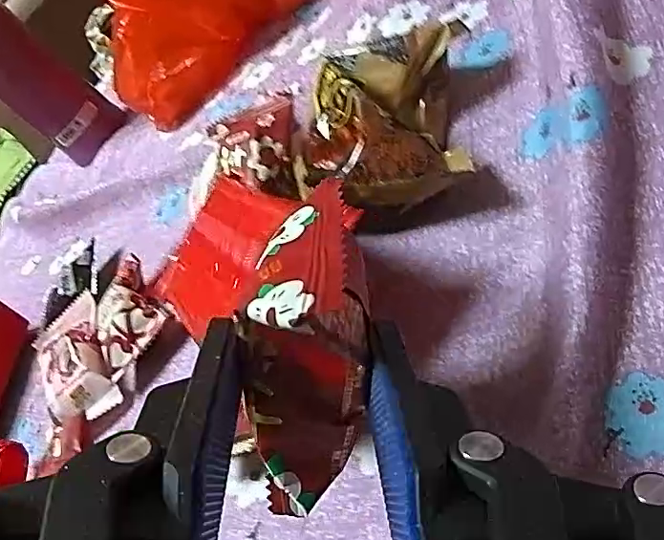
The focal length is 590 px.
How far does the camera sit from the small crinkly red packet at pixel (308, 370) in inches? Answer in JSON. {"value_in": 4.5}
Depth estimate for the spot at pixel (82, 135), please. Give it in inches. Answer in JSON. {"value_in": 18.3}
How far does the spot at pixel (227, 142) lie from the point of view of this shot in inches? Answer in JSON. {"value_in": 10.3}
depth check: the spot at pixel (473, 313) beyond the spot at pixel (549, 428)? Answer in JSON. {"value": true}
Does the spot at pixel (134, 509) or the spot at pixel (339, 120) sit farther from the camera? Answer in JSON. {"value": "spot at pixel (339, 120)"}
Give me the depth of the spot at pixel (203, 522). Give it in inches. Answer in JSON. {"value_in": 3.0}
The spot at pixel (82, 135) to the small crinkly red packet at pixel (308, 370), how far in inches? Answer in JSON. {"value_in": 16.9}
